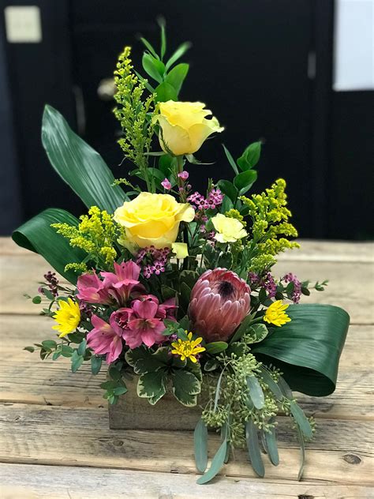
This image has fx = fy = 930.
Q1. Teleop here, how wide is the flower arrangement at (180,272) so I can set the jaws? Roughly is fine. Say it as you would aloud.
A1. Twenty-nine centimetres

Q2. the pink protea flower at (218,304) how wide
Roughly is fine. Say it as you would aloud.
A2. Six centimetres

Q3. Let me know the length of the flower arrangement at (180,272). Roughly is fine. Say it as you would aloud.
A3. Forty-five centimetres

Q4. How broad is the yellow rose bud at (152,220)? Roughly is fine. Say it as you would aloud.
A4. Seven centimetres

